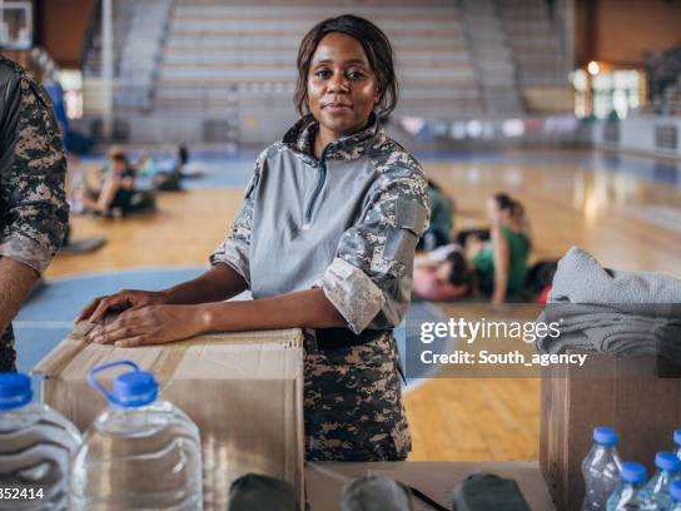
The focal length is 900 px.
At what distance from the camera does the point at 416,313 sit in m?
5.44

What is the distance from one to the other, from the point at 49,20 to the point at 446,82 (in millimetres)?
12172

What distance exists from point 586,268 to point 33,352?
12.9 ft

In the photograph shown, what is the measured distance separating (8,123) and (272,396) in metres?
0.88

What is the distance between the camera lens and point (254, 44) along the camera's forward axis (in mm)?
26755

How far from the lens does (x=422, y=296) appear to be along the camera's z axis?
20.9 feet

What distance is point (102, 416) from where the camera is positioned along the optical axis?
1.06 meters

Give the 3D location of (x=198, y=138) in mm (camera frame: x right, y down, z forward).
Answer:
(-3821, -3148, 24234)

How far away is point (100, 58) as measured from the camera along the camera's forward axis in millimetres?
26783

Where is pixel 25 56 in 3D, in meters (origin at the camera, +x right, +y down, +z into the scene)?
(-4.52, -2.85, 12.93)

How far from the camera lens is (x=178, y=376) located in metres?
1.14

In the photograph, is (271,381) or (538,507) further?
(538,507)

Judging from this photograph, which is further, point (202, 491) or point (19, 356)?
point (19, 356)

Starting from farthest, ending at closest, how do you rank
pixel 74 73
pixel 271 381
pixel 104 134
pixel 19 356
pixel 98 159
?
pixel 74 73 > pixel 104 134 > pixel 98 159 > pixel 19 356 > pixel 271 381

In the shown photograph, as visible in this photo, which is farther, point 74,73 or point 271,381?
point 74,73

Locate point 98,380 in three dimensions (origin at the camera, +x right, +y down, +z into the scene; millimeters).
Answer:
(-304, 156, 1132)

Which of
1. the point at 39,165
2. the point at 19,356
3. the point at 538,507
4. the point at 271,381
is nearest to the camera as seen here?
the point at 271,381

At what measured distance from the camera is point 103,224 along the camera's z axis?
1003cm

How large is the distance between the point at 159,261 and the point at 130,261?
257 mm

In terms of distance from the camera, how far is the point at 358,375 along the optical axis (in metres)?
1.63

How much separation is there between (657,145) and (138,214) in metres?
13.7

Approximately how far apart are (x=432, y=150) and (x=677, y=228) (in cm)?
1398

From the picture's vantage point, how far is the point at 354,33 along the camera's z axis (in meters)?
1.59
